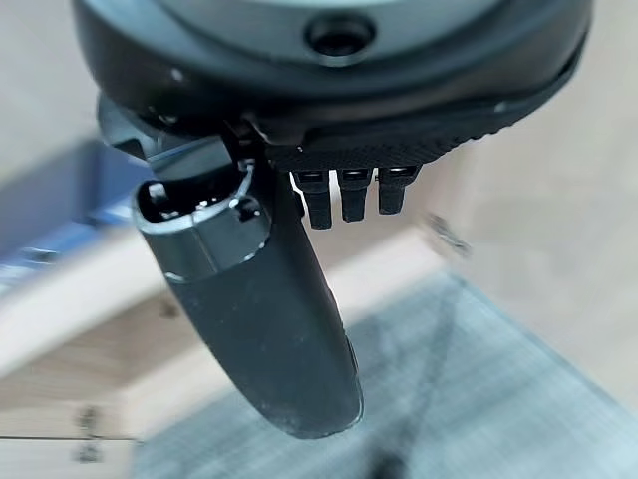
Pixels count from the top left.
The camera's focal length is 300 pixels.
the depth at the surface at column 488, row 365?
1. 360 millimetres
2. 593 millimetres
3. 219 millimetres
2.
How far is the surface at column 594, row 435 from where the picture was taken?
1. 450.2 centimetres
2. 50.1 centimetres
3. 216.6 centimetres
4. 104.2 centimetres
2.
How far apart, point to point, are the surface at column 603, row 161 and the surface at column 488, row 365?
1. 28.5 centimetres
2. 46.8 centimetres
2.
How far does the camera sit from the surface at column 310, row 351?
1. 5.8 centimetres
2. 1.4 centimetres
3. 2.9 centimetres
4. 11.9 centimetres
4.
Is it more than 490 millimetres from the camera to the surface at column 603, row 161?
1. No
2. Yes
1.
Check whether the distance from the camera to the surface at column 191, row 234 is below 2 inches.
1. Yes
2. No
2.
